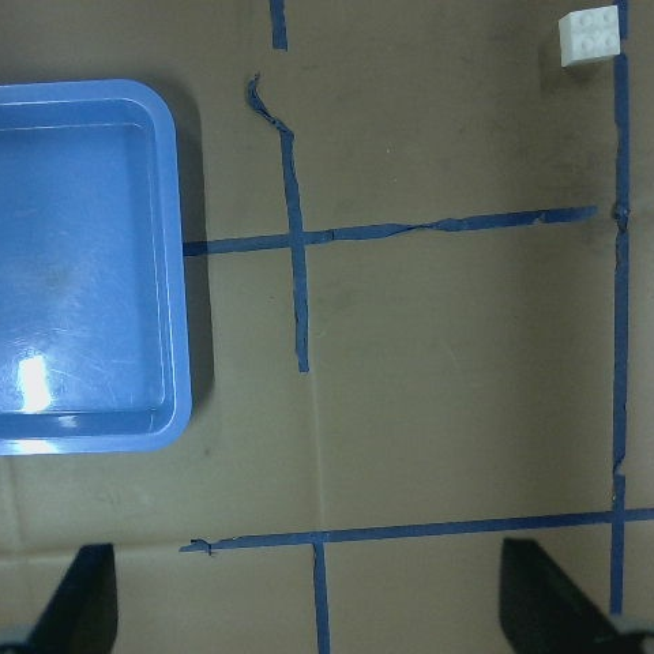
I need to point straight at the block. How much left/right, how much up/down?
Right: 8.3 inches, up: 8.8 inches.
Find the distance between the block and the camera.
16.7 inches.
